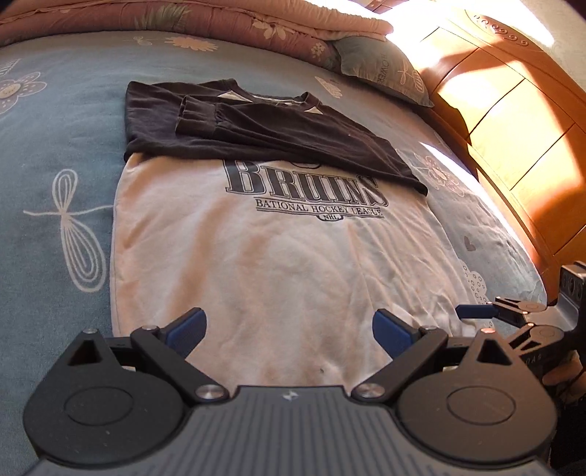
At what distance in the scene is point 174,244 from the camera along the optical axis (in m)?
0.204

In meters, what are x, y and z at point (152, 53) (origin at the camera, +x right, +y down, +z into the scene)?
(-0.301, -0.426, 0.428)

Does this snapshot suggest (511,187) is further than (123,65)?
Yes

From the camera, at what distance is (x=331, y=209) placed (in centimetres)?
31.6

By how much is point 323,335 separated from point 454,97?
109.8 cm

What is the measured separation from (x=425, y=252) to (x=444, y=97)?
907mm

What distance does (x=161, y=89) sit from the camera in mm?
325

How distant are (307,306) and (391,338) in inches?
4.16

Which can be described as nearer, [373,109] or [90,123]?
[90,123]

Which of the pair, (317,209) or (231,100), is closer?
(317,209)

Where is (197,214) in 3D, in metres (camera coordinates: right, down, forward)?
(-0.081, -0.029, 0.230)

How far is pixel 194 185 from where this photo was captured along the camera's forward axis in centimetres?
25.4

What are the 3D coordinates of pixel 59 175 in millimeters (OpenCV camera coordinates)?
(-226, -71, 190)

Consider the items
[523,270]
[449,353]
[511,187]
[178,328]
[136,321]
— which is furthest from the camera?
[511,187]

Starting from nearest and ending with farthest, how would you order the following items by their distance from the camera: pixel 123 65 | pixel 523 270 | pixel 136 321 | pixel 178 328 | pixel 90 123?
pixel 178 328
pixel 136 321
pixel 90 123
pixel 123 65
pixel 523 270

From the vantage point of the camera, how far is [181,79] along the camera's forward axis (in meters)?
0.390

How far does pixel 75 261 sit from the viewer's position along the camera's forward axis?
0.160 metres

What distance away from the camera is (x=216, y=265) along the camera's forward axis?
210 mm

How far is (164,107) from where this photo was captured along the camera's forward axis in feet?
1.025

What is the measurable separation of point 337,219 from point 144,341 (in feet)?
0.832

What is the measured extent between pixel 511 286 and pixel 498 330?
16.6 cm

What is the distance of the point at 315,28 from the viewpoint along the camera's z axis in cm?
74.7

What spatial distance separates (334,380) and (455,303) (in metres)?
0.225
